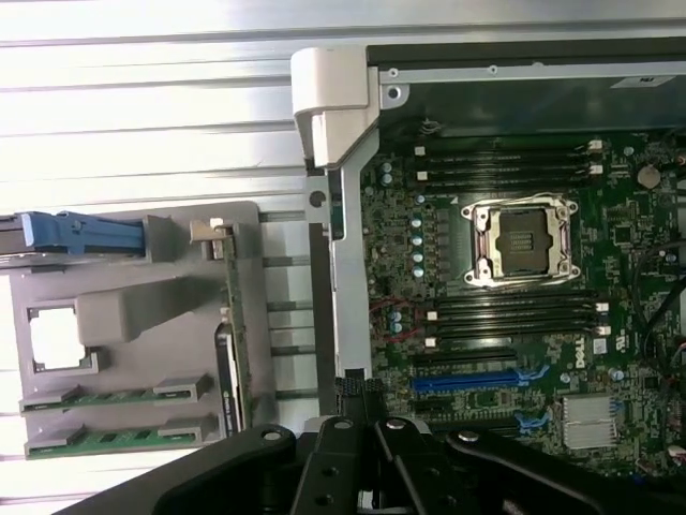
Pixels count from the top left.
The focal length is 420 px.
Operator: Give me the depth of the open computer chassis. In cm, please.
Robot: About 35.5 cm
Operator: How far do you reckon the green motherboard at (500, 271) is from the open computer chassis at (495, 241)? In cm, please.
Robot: About 2.6 cm
